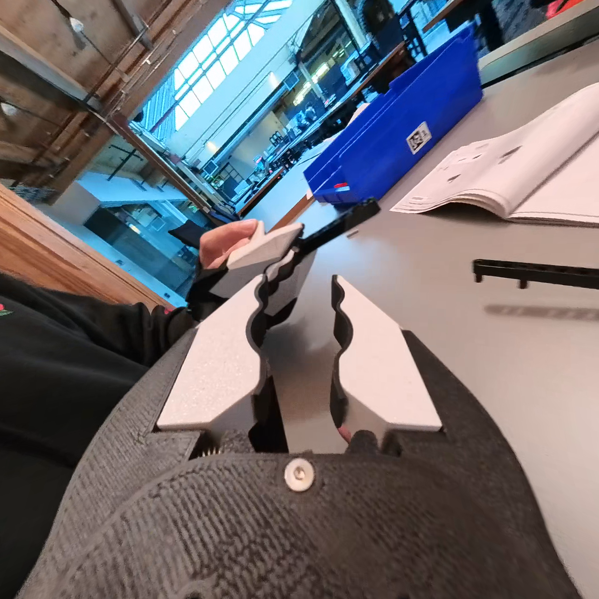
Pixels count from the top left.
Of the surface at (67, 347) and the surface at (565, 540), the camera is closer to the surface at (565, 540).
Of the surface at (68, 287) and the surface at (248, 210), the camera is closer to the surface at (68, 287).
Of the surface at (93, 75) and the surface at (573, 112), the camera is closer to the surface at (573, 112).
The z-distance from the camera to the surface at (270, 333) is 39.0 cm.
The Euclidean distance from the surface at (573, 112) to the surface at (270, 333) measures 38.9 cm.
